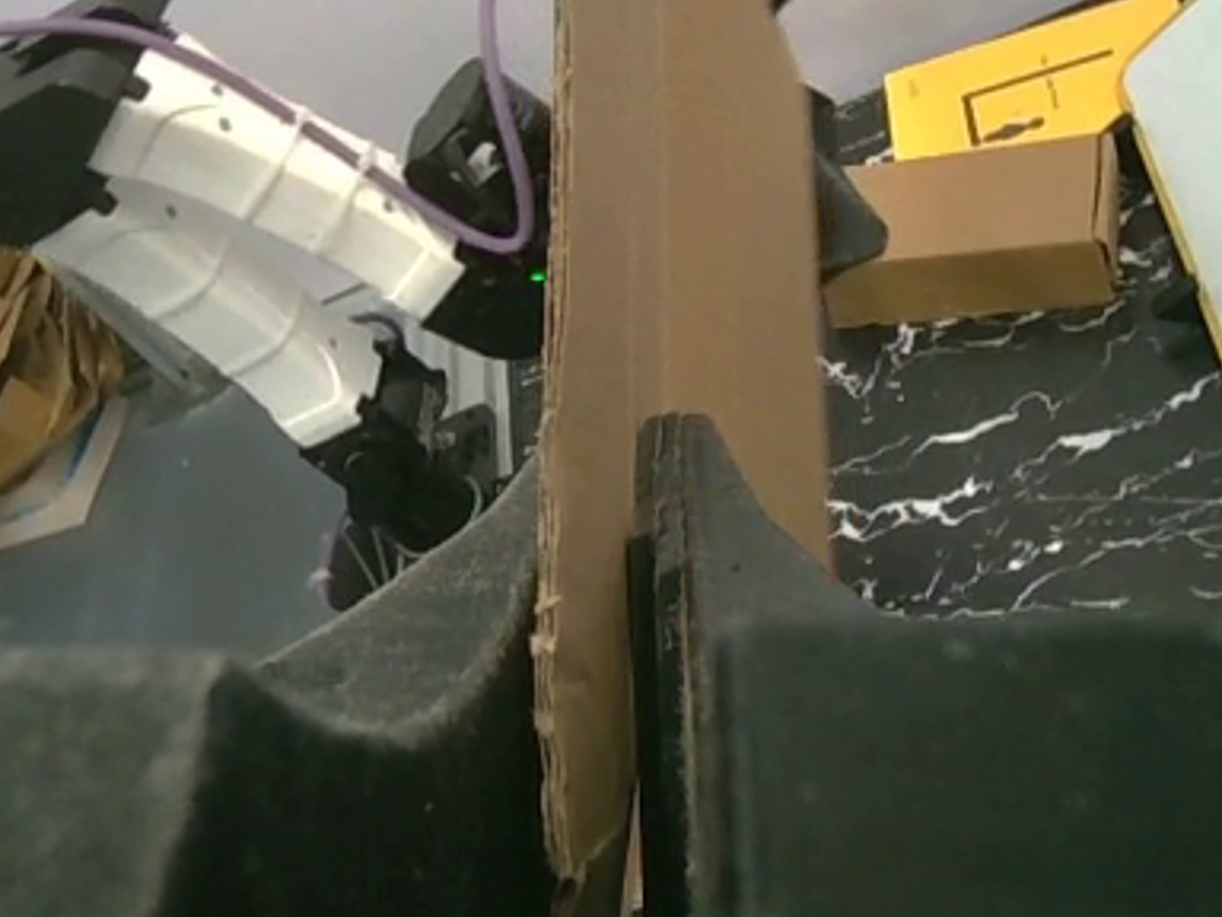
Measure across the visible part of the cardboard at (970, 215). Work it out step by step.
Physical span ~ 10.3 cm
Edge pixels: (964, 155), (980, 313)
Span in the image = sqrt((980 - 964)**2 + (313 - 155)**2) = 159 px
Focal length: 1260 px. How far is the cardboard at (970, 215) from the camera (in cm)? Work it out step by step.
Distance from the camera = focal length * physical span / span in the image = 1260 * 10.3 / 159 = 81.6 cm
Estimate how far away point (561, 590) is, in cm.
9.1
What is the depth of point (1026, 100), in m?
0.88
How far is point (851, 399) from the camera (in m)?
0.78
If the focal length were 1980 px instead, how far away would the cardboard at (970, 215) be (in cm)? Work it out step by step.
Distance from the camera = focal length * physical span / span in the image = 1980 * 10.3 / 159 = 128.3 cm
